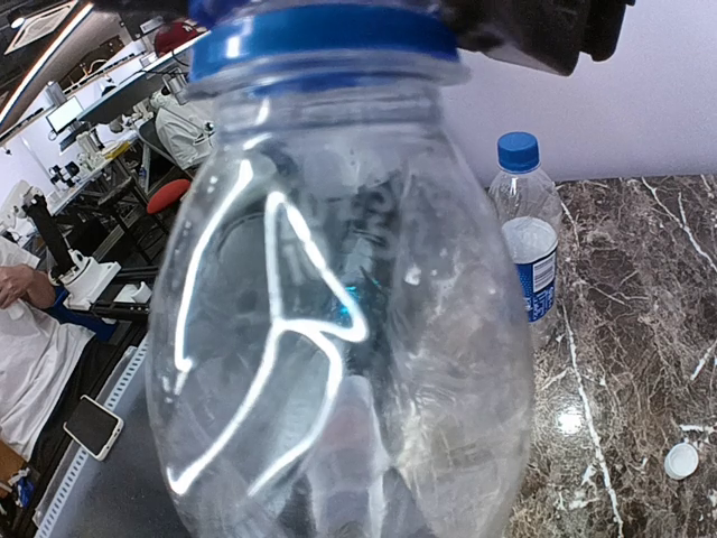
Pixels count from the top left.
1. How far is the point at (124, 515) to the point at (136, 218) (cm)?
about 318.0 centimeters
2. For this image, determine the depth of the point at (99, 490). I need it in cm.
about 42.0 centimeters
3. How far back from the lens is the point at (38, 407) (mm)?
about 673 millimeters
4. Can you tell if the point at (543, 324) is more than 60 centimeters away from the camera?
no
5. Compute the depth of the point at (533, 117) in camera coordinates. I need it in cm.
about 53.1 centimeters
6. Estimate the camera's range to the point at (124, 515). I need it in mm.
about 379 millimeters
